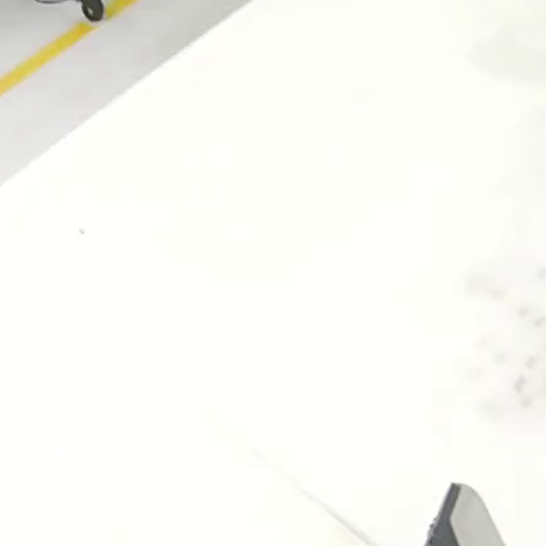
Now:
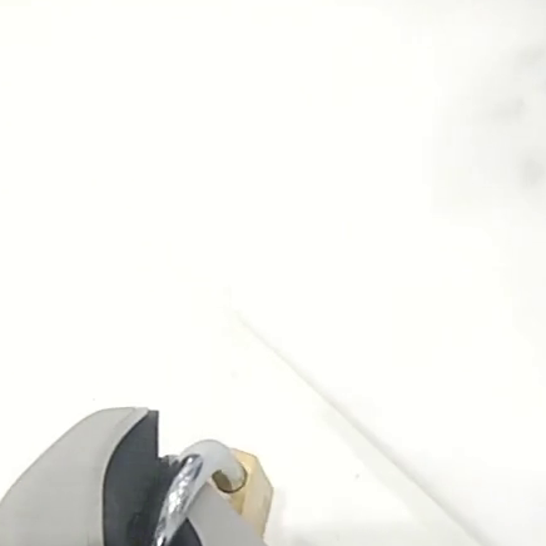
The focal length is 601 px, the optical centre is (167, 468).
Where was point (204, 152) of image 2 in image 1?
[283, 397]
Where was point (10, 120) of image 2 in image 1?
[153, 374]
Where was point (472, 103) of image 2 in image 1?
[449, 369]
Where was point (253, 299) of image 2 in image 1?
[322, 487]
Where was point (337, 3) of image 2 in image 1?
[359, 310]
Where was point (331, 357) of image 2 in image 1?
[377, 523]
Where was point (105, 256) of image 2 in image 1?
[222, 459]
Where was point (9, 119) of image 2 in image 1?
[152, 374]
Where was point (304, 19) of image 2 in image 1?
[340, 319]
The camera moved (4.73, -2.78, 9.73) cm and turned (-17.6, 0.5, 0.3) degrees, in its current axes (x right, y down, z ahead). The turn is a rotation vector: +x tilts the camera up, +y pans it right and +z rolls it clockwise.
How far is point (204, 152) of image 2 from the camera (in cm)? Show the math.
In image 1: (283, 397)
Lens distortion: small
With the camera's turn undone = (283, 397) rotated by (17.6, -0.5, -0.3) degrees = (287, 196)
Disparity in x = 287 - 204 = 83 px
Pixels from centre = 287 - 167 = 120 px
Depth = (focal length * move right - pixels from centre * move ahead) / disparity = (601 * 4.73 - 120 * 9.73) / 83 = (2842.73 - 1167.6) / 83 = 1675.13 / 83 = 20.2 cm
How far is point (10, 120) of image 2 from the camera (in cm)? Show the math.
In image 1: (153, 374)
Lens distortion: too large to triangulate
Depth by eye ≈ 22.1 cm
